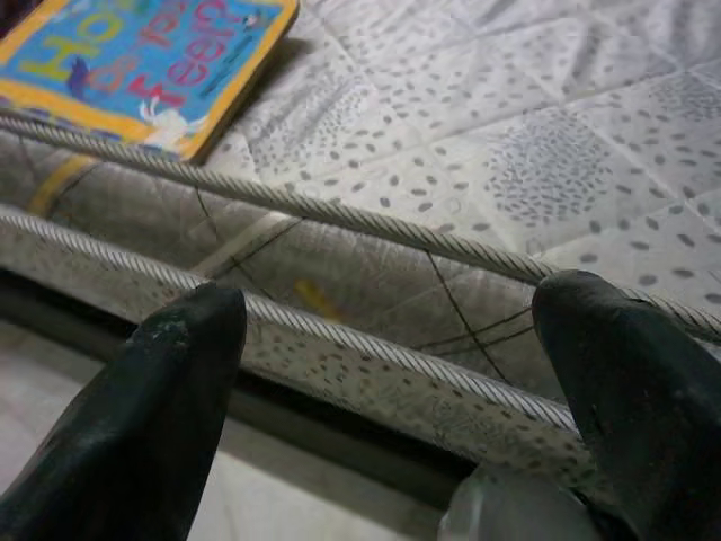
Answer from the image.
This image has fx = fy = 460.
Operator: I want to know how far the spot at pixel (x=357, y=185) is from the camera.
Robot: That's 10.3 inches.
Operator: Find the distance between the spot at pixel (x=39, y=38) and the camera.
Robot: The spot at pixel (x=39, y=38) sits about 12.9 inches away.
Operator: The spot at pixel (x=88, y=268) is how far from the camera?
Robot: 13.2 inches.
Operator: Report the depth value at the spot at pixel (x=20, y=426).
Robot: Approximately 23.1 inches.
Operator: Find out if the spot at pixel (x=541, y=339) is farther than 2.4 inches from the camera
Robot: Yes.
Operator: How far off is the spot at pixel (x=141, y=309) from whoever took this picture?
Robot: 14.5 inches from the camera.
Operator: How far does the spot at pixel (x=541, y=339) sit from the spot at pixel (x=141, y=309)?
Robot: The distance is about 13.6 inches.
